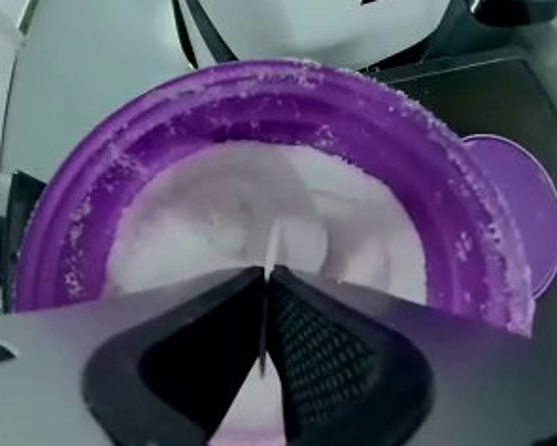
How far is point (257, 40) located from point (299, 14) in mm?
81

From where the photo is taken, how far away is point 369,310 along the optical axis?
0.273ft

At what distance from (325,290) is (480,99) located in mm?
307

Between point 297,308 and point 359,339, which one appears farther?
point 297,308

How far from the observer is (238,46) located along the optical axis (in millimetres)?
385

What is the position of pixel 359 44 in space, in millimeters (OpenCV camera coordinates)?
(134, -277, 382)

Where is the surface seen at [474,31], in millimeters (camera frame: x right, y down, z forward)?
(575, -502, 586)

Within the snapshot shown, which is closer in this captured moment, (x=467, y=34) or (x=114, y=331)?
(x=114, y=331)

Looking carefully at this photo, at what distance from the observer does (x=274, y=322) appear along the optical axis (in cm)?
11.6

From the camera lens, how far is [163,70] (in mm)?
1081

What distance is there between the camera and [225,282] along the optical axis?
4.07 inches

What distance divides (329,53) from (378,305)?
16.22 inches

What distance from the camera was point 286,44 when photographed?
34.8 centimetres

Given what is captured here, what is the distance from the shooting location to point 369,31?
358mm

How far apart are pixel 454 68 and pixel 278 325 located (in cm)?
32.9

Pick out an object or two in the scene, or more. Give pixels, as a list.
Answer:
- bowl (76, 201)

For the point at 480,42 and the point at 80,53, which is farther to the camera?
the point at 80,53

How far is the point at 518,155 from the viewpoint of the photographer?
0.793 ft
